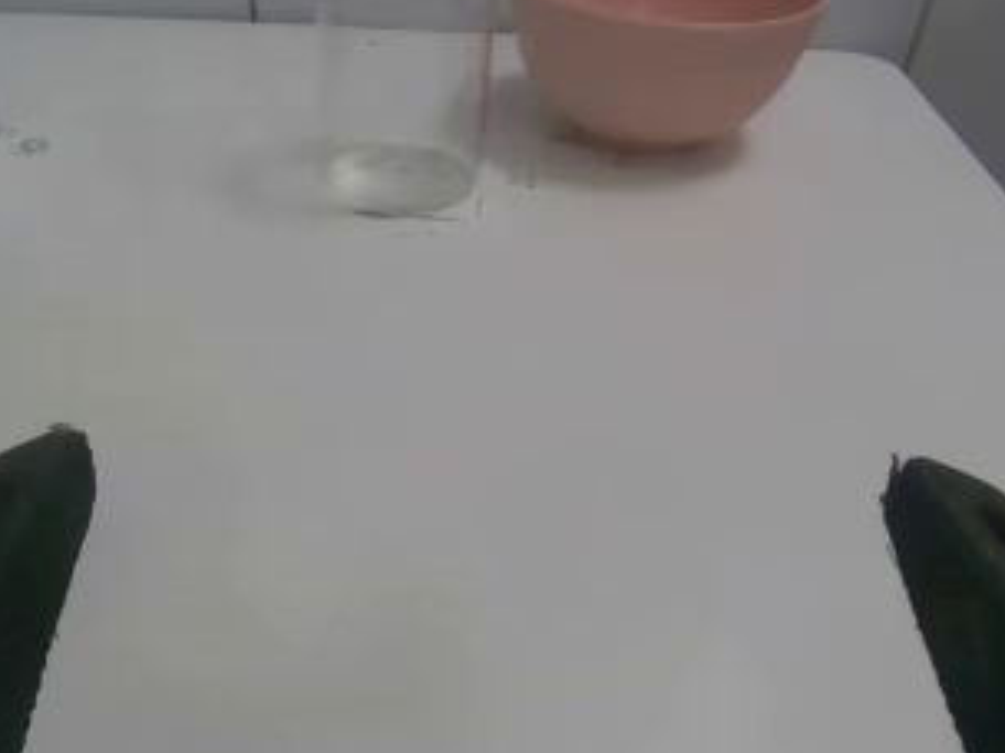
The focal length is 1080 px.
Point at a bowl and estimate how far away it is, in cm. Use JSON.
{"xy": [623, 31], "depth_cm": 45.3}
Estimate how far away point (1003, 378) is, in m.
0.393
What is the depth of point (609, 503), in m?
0.334
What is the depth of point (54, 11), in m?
0.653
